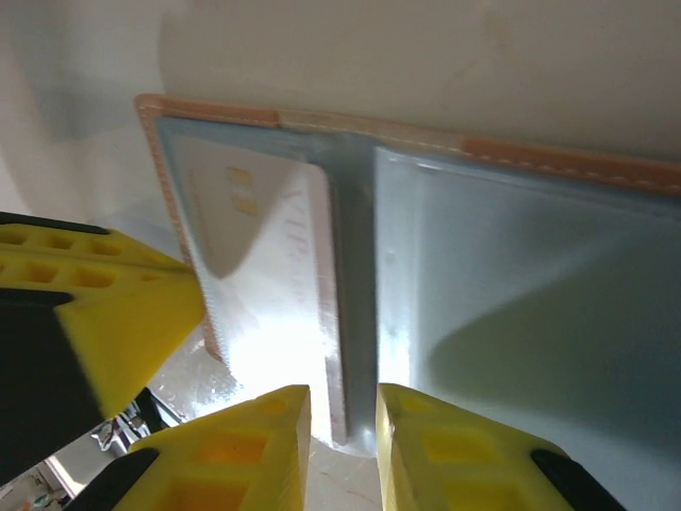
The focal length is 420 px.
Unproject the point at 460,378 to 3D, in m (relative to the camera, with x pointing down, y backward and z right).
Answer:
(0.027, -0.090, 0.026)

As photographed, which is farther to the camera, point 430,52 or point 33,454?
point 33,454

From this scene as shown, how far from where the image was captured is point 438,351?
0.298 ft

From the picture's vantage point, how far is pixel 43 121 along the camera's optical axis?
19.8 centimetres

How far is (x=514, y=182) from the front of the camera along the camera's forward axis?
0.220ft

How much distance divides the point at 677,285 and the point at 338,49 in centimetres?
6.7

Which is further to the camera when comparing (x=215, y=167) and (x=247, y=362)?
(x=247, y=362)

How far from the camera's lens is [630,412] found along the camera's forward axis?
70 millimetres

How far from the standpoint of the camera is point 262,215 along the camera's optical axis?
0.325 feet

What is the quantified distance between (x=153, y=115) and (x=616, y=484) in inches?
5.77

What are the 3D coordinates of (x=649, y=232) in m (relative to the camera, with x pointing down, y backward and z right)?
(-0.003, -0.058, 0.044)

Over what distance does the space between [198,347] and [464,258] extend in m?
0.155

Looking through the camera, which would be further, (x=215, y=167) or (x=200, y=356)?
(x=200, y=356)

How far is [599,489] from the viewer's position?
0.054m

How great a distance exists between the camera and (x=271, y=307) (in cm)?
11.4

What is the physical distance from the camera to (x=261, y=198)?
9.7cm

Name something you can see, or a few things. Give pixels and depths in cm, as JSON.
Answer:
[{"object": "sleeves", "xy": [426, 309], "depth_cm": 8.7}]

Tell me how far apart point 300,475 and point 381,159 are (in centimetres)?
6.1
